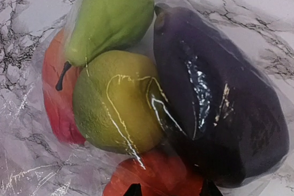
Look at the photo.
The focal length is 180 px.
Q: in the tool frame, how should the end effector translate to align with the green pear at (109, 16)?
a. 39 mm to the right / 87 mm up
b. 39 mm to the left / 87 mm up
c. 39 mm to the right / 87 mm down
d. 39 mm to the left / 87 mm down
b
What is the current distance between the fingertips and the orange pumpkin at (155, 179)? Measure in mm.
14 mm
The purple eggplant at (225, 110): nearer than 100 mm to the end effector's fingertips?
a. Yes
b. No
a
